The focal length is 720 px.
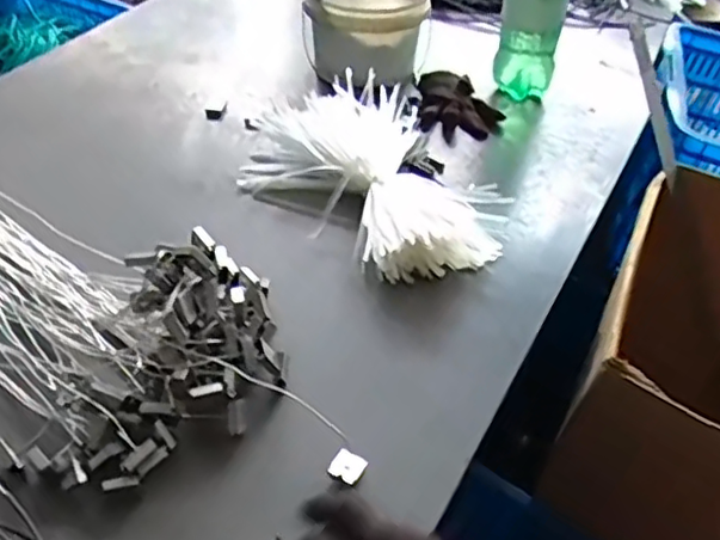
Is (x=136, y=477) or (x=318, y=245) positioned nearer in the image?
(x=136, y=477)

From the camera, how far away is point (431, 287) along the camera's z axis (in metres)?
0.915

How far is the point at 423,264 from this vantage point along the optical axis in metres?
0.909

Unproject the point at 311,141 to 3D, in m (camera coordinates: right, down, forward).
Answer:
(-0.072, -0.190, 1.062)

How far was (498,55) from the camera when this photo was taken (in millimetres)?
1304

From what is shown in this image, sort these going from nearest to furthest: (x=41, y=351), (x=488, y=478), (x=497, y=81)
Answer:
1. (x=41, y=351)
2. (x=488, y=478)
3. (x=497, y=81)

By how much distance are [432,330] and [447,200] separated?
0.179 metres

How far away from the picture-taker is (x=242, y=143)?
1154 mm

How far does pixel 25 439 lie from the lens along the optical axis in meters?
0.699

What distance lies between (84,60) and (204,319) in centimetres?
85.2

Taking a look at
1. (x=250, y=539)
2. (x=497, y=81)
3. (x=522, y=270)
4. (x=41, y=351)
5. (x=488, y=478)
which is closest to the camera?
(x=250, y=539)

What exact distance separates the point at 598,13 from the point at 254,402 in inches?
54.05

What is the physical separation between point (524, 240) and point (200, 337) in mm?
451

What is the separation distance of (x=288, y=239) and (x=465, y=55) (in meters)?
0.597

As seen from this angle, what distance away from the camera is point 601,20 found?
5.489 ft

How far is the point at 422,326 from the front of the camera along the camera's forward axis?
0.867 m

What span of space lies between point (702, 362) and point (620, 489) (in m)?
0.390

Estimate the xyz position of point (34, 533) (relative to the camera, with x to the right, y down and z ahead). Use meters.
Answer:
(-0.283, 0.229, 0.625)

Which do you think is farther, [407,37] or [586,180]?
[407,37]

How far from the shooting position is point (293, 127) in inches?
42.21

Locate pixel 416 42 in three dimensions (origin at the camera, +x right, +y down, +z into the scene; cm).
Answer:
(10.6, -42.9, 135.7)

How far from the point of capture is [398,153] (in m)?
1.097
